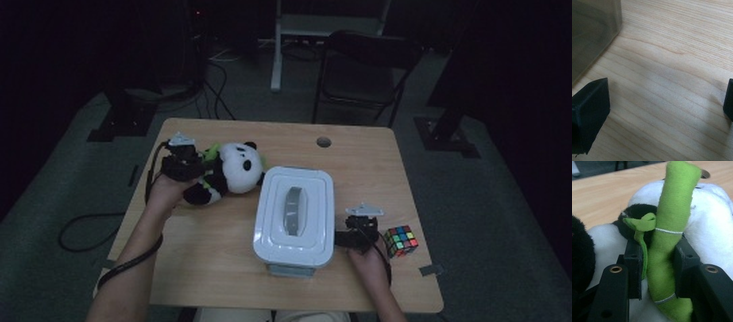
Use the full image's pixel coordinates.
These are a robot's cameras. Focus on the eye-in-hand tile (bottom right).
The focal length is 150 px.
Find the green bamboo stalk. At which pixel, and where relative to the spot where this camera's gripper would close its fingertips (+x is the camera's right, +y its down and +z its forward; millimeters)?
(668,228), offset (8, -10, -25)

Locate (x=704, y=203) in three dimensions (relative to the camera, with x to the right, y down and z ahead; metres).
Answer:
(0.035, -0.026, 0.102)

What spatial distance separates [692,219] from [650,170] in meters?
0.34

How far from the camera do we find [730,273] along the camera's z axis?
102mm

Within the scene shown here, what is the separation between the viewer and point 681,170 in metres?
0.08

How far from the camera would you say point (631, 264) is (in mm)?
76

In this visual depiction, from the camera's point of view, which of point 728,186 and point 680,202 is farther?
point 728,186

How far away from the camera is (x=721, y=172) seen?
0.44m

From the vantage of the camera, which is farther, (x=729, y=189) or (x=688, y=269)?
(x=729, y=189)

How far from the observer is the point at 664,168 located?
41.2cm

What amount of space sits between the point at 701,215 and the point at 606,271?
7.1cm

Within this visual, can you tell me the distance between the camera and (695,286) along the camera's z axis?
0.08 m

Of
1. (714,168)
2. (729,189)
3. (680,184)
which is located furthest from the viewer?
(714,168)

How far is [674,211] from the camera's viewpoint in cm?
8.4

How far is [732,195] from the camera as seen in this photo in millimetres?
389

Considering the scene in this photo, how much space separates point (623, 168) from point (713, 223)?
1.38 metres

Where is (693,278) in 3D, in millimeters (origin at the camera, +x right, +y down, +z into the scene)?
(22, 20, 79)

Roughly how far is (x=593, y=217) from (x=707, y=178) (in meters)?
0.33
